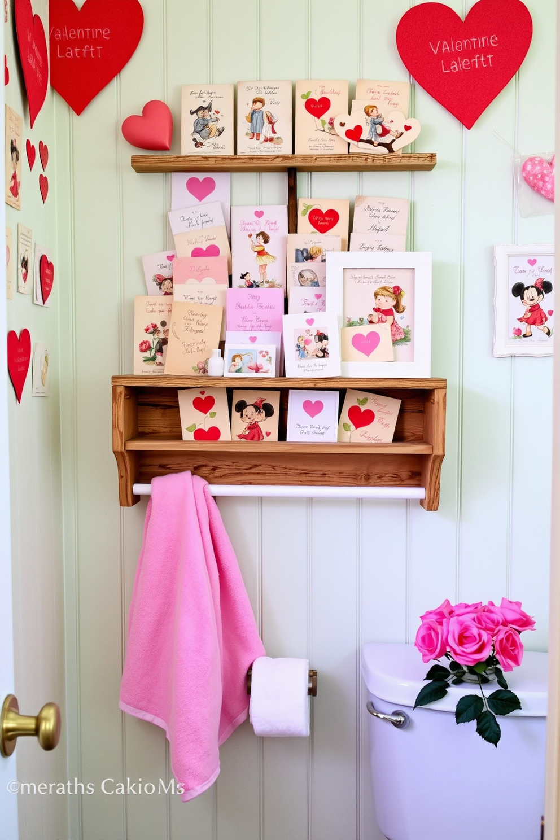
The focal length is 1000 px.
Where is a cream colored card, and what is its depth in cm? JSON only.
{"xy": [151, 332], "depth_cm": 177.5}
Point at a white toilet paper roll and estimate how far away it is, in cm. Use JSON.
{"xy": [280, 697], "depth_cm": 169.7}
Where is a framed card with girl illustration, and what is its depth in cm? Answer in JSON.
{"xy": [382, 311], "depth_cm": 174.3}
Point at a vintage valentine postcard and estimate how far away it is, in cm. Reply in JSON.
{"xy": [258, 246], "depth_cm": 177.4}
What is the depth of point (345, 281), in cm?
174.3
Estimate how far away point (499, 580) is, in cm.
180.2
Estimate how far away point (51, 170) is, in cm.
177.8
